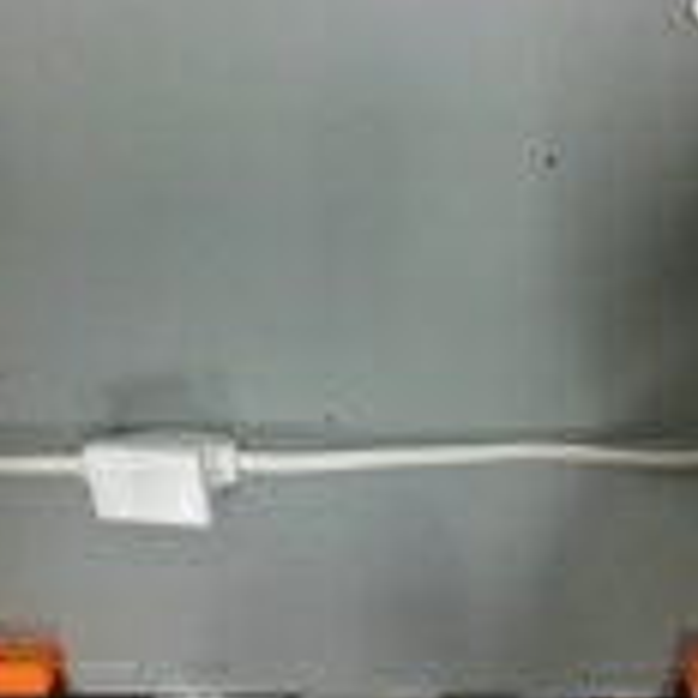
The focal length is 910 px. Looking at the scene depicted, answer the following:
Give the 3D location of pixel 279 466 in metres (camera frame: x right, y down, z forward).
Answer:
(-0.026, 0.044, 0.341)

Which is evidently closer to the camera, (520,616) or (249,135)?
(249,135)

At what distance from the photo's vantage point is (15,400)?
34.7cm

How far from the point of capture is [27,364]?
0.341 metres

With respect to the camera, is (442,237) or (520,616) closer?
(442,237)

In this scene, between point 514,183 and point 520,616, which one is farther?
point 520,616

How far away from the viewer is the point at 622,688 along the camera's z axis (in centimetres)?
38.7

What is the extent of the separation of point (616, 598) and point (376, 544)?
10.1 cm

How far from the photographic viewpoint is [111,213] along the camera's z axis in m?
0.319

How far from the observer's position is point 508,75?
29.7cm

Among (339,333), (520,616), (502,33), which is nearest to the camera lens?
(502,33)

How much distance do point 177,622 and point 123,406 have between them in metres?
0.101

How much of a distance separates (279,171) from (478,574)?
0.588 feet

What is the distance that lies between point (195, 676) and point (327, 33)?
0.266 meters

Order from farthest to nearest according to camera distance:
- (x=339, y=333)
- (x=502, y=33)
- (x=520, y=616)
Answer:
(x=520, y=616) → (x=339, y=333) → (x=502, y=33)

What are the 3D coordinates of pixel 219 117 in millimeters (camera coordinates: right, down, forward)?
(-42, -76, 306)

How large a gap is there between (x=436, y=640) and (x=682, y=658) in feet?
0.341

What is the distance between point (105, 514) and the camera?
33.7 centimetres

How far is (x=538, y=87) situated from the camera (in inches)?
11.74

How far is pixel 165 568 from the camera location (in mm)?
373

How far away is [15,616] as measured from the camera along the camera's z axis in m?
0.383

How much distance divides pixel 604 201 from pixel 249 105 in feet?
0.404

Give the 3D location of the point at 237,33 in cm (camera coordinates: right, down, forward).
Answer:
(-3.5, -10.0, 29.6)
